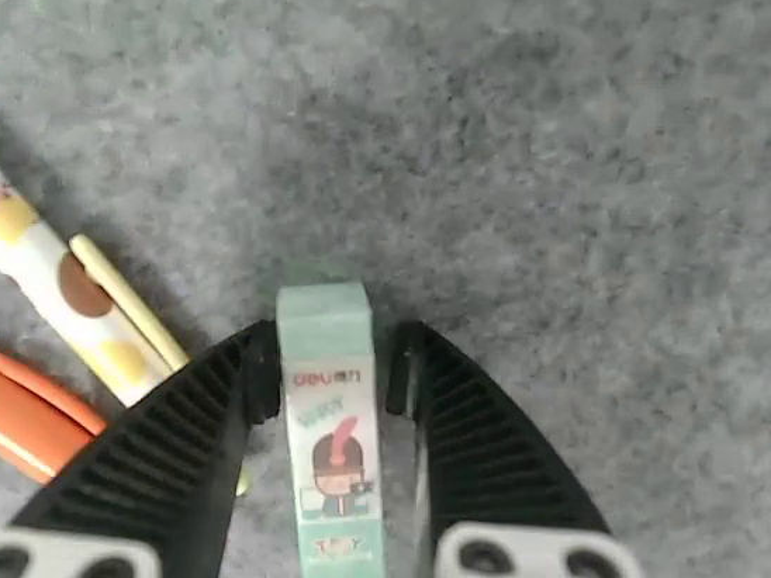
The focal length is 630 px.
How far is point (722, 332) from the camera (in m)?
0.123
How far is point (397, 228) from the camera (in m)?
0.116
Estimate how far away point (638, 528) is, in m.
0.138
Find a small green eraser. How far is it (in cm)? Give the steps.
Pixel: (322, 318)
Edges: (288, 435), (377, 429)
Apparent size = √((377 - 288)² + (435 - 429)²) = 89 px
Actual size ≈ 1.6 cm
Distance = focal length × actual size / apparent size = 630 × 1.6 / 89 = 11.3 cm
